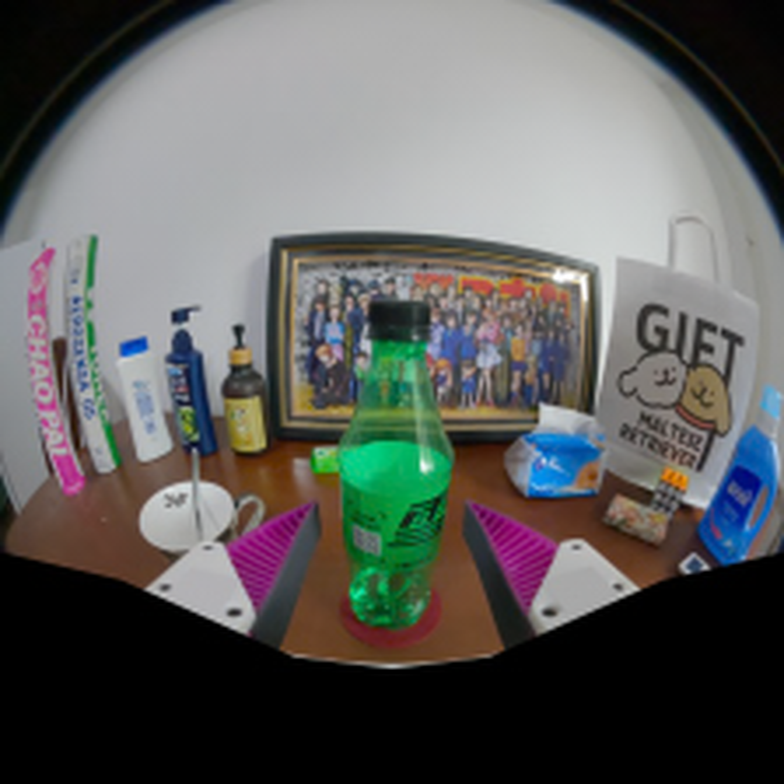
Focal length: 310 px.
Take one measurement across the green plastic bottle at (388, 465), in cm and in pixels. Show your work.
True size ≈ 5.6 cm
Endpoints: (341, 465), (449, 465)
Size in pixels = 449 - 341 = 108 px
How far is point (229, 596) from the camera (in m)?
0.066
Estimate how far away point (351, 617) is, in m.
0.209
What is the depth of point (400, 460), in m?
0.144
